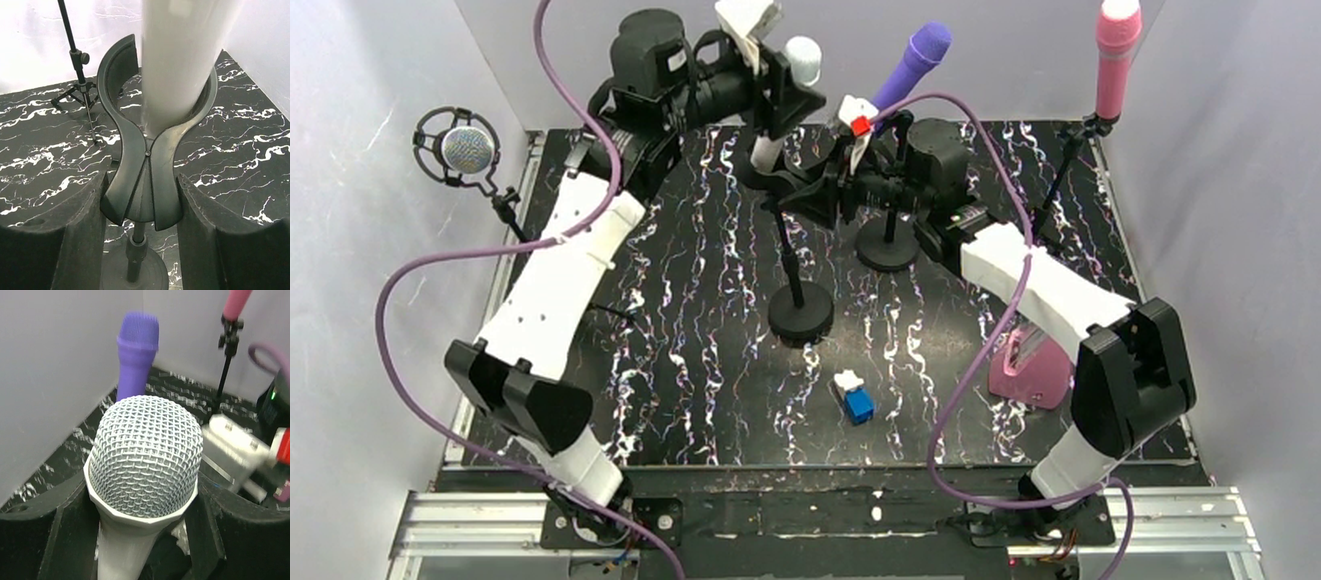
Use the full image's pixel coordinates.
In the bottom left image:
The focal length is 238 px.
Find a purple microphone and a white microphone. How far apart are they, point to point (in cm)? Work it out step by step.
Purple microphone: at (137, 350), depth ≈ 25.8 cm
White microphone: at (144, 471), depth ≈ 8.6 cm
Gap in the image plane ≈ 10.7 cm
Depth gap = 25.8 − 8.6 = 17.2 cm
Distance = √(gap in the image plane² + depth gap²) = √(10.7² + 17.2²) = 20.3 cm
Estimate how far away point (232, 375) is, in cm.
76.1
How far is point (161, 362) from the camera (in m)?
0.887
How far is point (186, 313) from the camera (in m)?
0.701
